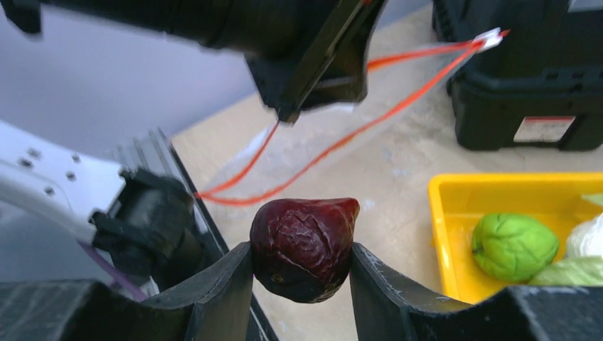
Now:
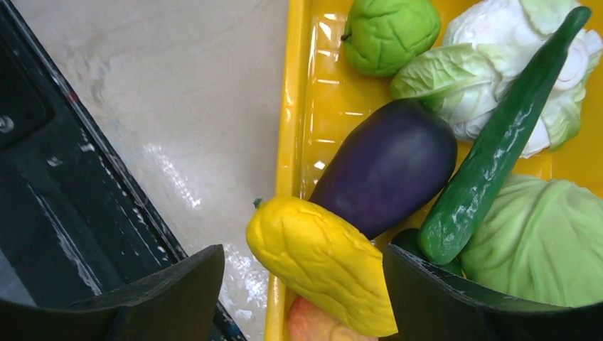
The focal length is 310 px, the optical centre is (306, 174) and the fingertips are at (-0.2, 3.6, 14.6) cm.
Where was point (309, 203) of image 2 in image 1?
out of view
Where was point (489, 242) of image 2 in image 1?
out of view
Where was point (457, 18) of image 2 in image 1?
[574, 235]
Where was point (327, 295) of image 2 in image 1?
out of view
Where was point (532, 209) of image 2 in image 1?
out of view
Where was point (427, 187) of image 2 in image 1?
out of view
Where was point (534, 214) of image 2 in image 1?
out of view
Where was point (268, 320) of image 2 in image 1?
out of view
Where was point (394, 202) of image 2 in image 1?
out of view
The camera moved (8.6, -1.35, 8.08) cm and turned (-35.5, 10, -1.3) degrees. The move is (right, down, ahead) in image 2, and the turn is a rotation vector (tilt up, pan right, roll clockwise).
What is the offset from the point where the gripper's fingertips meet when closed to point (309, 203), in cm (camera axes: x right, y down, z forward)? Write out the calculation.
Same point in image 1: out of view, so can't triangulate
Depth by eye ≈ 17.7 cm
Right of the camera = (x - centre x) × depth / focal length = (309 - 306) × 17.7 / 310 = 0.2 cm
Down from the camera = (y - centre y) × depth / focal length = (203 - 174) × 17.7 / 310 = 1.7 cm
From the fingertips = (right, down, depth) - fingertips = (0.2, 1.7, 17.7) - (-0.2, 3.6, 14.6) = (0.4, -1.9, 3.1) cm
Between the fingers? no
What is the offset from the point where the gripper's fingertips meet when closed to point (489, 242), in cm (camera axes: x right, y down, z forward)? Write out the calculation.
Same point in image 1: out of view, so can't triangulate
Depth by eye ≈ 19.8 cm
Right of the camera = (x - centre x) × depth / focal length = (489 - 306) × 19.8 / 310 = 11.7 cm
Down from the camera = (y - centre y) × depth / focal length = (242 - 174) × 19.8 / 310 = 4.3 cm
From the fingertips = (right, down, depth) - fingertips = (11.7, 4.3, 19.8) - (-0.2, 3.6, 14.6) = (11.9, 0.7, 5.2) cm
Between the fingers? no
